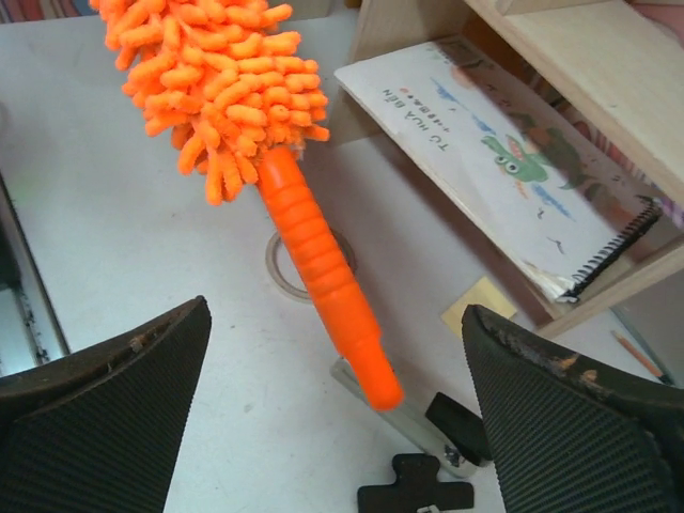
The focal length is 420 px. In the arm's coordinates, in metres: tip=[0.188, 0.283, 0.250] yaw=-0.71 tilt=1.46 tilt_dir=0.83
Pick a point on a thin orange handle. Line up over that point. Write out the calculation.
Thin orange handle: pixel (345, 312)
Where the gripper would land: (268, 439)
Gap right in the image ≈ 0.014 m
Gap up in the image ≈ 0.022 m
Image right, in the arm's axes = (cos(yaw), sin(yaw)) = (cos(-0.71), sin(-0.71)) = (0.758, -0.652)
Image up, in the arm's axes = (-sin(yaw), cos(yaw)) = (0.652, 0.758)
Move = gap right · image right + gap up · image up = 0.014 · (0.758, -0.652) + 0.022 · (0.652, 0.758) = (0.025, 0.008) m
New position = tip + move = (0.188, 0.283) + (0.025, 0.008) = (0.213, 0.291) m
Length of the move = √(0.025² + 0.008²) = 0.026 m
Already lined up (within 0.02 m)? 0.026 ≥ 0.02, so no
